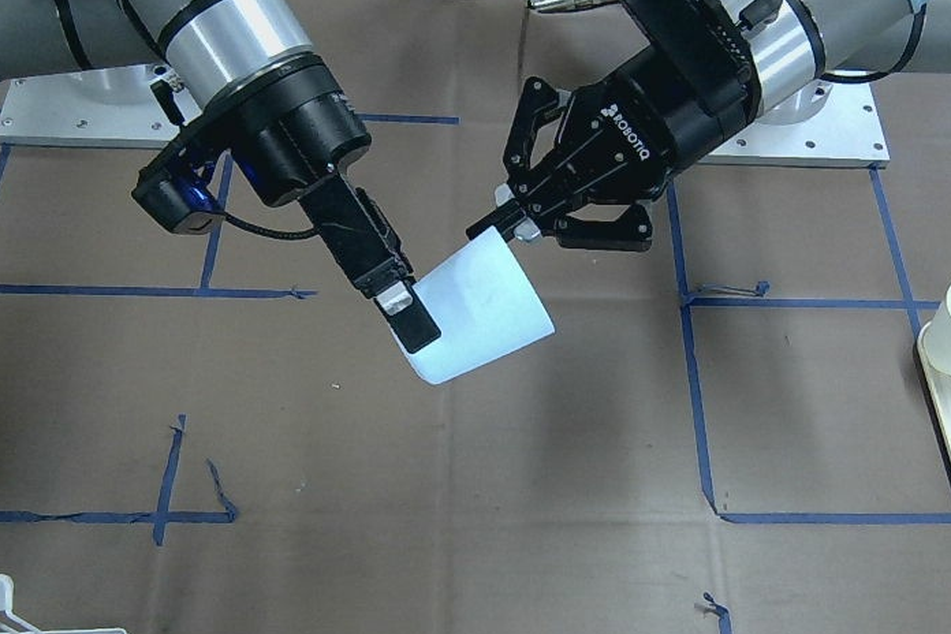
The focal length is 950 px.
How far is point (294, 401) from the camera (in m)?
0.905
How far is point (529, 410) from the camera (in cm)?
91.1
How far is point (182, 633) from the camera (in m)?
0.794
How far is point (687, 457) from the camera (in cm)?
89.7
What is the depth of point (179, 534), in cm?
83.5
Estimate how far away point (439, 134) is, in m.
1.085
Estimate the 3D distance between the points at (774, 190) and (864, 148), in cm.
12.2
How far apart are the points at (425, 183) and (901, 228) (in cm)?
52.3
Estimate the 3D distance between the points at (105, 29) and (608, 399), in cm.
52.9
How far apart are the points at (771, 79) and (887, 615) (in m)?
0.500
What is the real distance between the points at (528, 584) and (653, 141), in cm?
41.8
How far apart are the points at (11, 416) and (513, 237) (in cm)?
57.3
